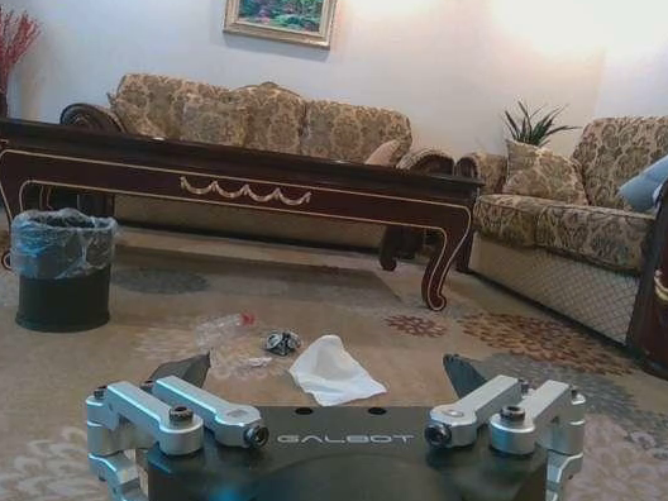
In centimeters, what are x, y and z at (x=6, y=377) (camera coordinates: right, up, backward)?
(-64.0, -25.0, -92.5)

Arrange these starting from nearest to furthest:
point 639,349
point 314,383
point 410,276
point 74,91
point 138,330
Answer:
point 314,383 < point 138,330 < point 639,349 < point 410,276 < point 74,91

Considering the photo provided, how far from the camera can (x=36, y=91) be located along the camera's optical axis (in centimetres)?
338.6

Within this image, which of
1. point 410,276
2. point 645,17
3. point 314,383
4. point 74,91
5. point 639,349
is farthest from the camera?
point 645,17

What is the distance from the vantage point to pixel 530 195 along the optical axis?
8.341 ft

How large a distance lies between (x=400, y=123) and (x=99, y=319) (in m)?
2.760

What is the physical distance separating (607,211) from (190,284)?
1476mm

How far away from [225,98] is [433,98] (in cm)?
159.9

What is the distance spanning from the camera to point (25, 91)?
3374 millimetres

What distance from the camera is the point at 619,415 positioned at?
1.186 m

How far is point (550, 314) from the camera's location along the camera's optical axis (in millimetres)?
2117

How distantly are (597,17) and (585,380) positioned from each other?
11.942ft

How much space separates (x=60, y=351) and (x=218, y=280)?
0.847 meters

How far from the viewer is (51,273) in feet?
3.757

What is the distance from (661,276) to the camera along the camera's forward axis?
1.500 m

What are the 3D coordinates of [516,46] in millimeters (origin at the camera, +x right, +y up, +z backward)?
(1408, 1582, -3899)

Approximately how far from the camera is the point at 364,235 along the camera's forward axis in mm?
2975

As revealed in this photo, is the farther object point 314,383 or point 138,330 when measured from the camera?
point 138,330

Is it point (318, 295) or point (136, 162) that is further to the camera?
point (318, 295)

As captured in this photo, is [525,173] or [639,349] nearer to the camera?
[639,349]

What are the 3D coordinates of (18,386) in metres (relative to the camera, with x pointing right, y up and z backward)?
(-0.600, -0.259, -0.900)

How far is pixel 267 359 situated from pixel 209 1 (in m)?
3.170

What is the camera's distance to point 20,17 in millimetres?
3275
